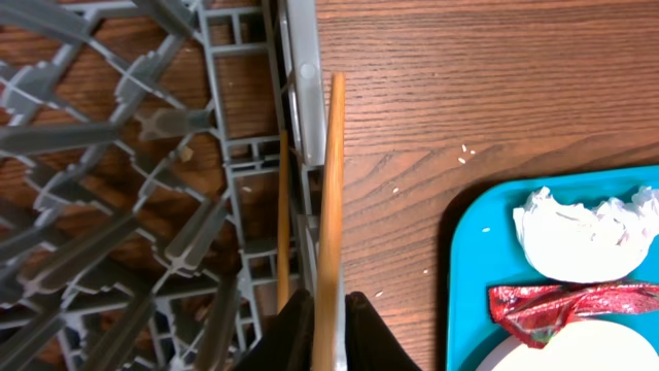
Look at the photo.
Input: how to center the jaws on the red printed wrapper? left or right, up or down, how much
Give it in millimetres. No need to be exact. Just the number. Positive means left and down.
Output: [-154, 123]
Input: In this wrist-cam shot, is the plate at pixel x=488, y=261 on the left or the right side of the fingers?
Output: right
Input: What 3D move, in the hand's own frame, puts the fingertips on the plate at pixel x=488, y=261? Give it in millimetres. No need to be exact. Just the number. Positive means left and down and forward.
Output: [-122, 92, 135]
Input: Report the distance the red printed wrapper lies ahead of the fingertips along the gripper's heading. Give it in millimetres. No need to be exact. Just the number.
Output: 116
